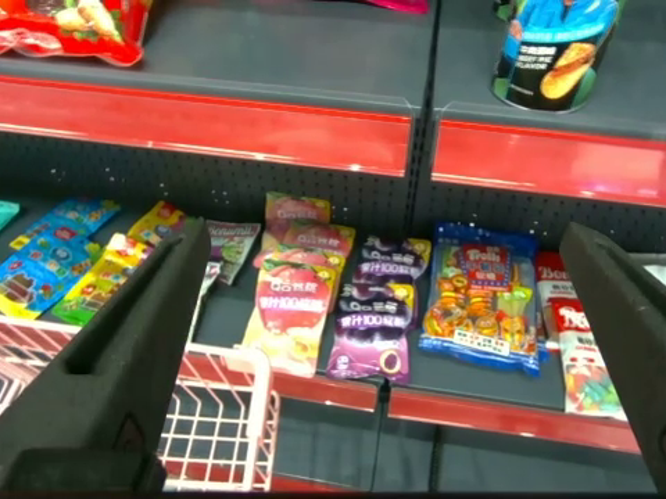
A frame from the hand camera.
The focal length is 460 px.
Relative to the camera, pixel (251, 185) sits at a depth of 77.4 cm.
The camera's distance to pixel (523, 232) comes out to 73.2 cm.
From the lens, pixel (662, 191) is about 27.5 cm away.
